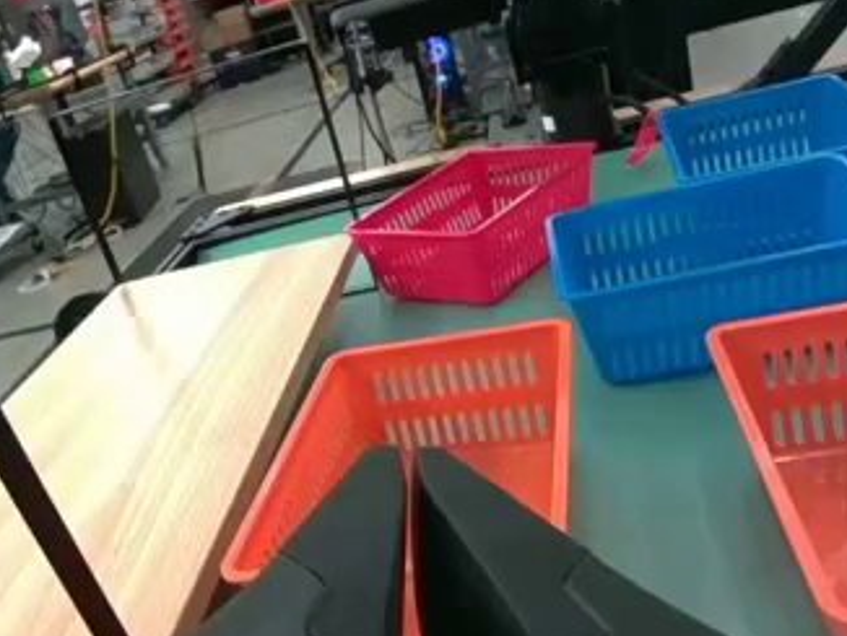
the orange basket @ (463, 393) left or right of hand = right
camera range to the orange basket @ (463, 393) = 42.6 cm
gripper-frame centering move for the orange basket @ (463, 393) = 5.6 cm right, 11.7 cm down
